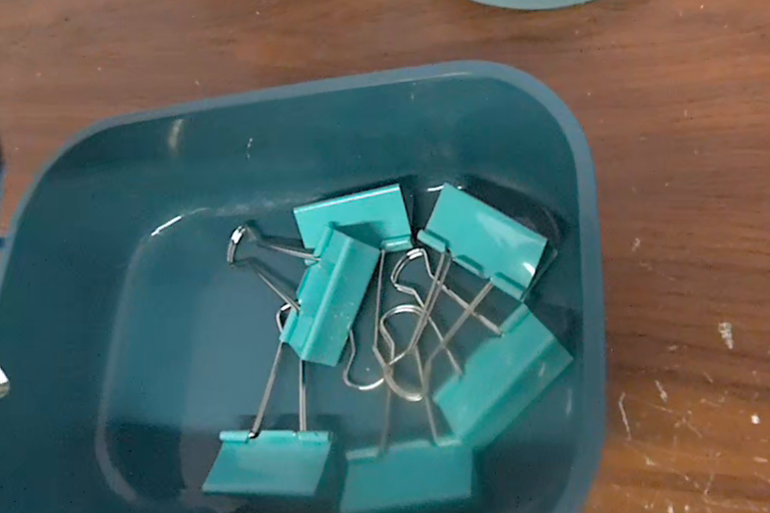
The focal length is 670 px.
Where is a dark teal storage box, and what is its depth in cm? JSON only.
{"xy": [134, 331], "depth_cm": 33.2}
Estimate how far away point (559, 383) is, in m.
0.260
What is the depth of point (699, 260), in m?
0.265
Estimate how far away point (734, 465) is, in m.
0.239
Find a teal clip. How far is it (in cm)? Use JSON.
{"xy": [480, 402], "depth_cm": 25.8}
